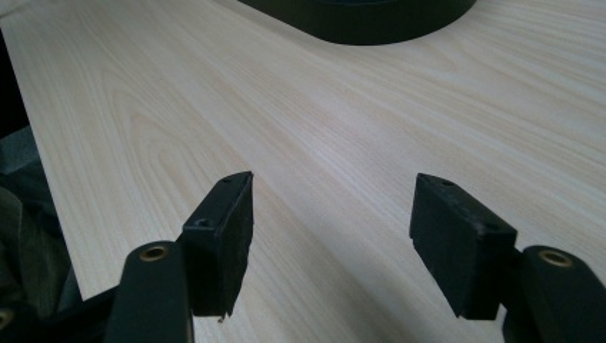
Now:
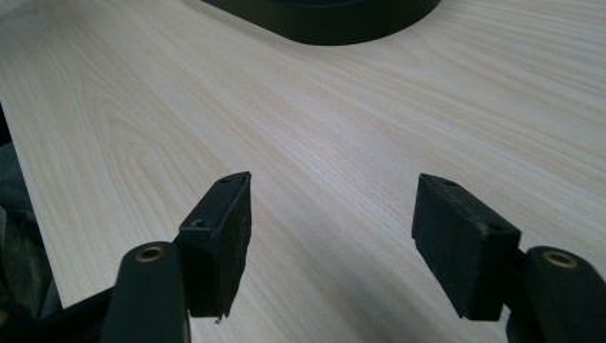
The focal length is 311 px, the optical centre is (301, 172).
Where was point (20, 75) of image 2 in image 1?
[40, 65]
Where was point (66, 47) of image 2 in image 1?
[86, 38]
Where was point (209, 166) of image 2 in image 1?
[233, 167]
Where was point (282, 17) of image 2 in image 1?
[310, 15]
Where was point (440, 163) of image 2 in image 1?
[478, 174]
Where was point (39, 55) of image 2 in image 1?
[59, 45]
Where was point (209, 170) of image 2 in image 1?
[234, 171]
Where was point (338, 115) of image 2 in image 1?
[368, 118]
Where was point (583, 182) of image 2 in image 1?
out of view
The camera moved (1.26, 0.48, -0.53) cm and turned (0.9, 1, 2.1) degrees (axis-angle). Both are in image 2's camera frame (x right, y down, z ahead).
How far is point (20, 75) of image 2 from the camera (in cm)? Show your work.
Same point in image 1: (40, 65)
Lens distortion: small
With the camera's turn undone = (40, 65) rotated by (-0.9, -1, -2.1) degrees = (28, 79)
Disparity in x = 28 − 20 = 8 px, too small to triangulate
Estimated depth ≈ 30.0 cm
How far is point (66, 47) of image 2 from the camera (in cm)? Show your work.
Same point in image 1: (86, 38)
Lens distortion: small
With the camera's turn undone = (86, 38) rotated by (-0.9, -1, -2.1) degrees = (75, 50)
Disparity in x = 75 − 66 = 9 px, too small to triangulate
Estimated depth ≈ 31.3 cm
